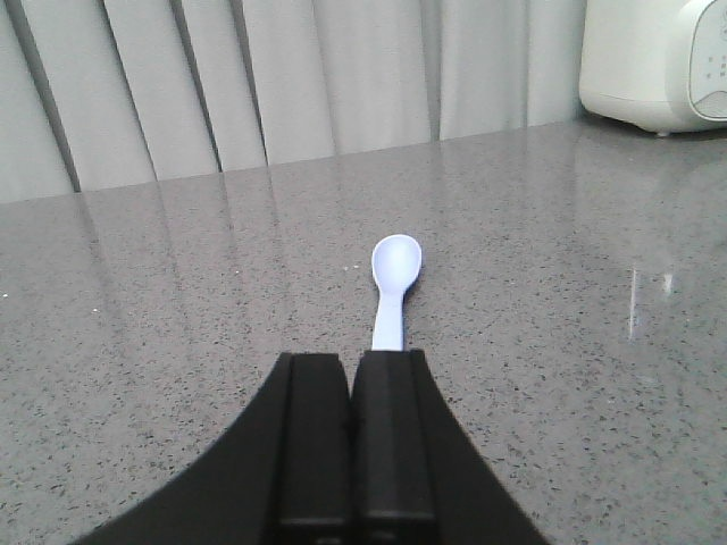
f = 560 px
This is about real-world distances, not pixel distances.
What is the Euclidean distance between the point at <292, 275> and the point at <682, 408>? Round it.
27 cm

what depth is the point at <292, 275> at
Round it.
43 cm

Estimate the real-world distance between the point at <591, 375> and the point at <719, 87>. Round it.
46 cm

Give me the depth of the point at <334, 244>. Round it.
48 cm

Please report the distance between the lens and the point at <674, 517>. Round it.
21 cm

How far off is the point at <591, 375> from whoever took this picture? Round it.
29 cm

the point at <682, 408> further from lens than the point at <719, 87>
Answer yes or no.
no

